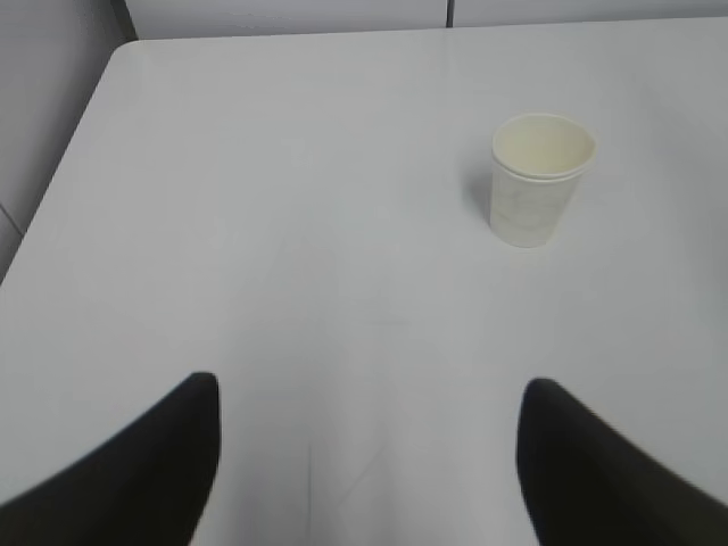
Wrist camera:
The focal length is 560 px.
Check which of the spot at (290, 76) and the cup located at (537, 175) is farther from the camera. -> the spot at (290, 76)
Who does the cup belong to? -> I can't tell from the photo who owns it.
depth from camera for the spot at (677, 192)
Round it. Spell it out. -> forty-seven centimetres
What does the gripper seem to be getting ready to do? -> It may be about to reach for the cup, though it isn't touching it yet.
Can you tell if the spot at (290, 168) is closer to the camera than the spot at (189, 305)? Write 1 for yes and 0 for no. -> 0
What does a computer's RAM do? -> Temporarily holds data in use
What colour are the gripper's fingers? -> They look black.
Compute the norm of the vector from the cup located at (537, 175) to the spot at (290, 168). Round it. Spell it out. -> twenty-three centimetres
